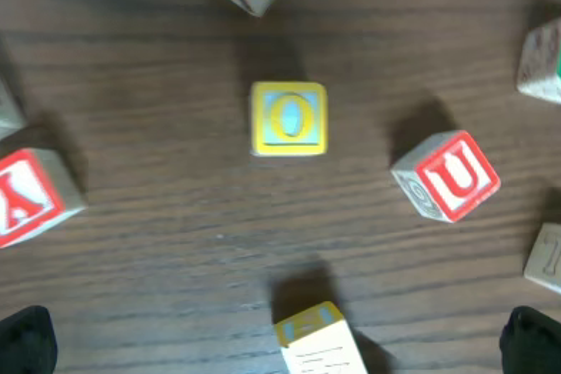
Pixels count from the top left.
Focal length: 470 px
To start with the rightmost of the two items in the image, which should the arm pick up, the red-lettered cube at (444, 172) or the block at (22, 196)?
the red-lettered cube

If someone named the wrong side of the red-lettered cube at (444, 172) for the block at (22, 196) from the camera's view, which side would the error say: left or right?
right

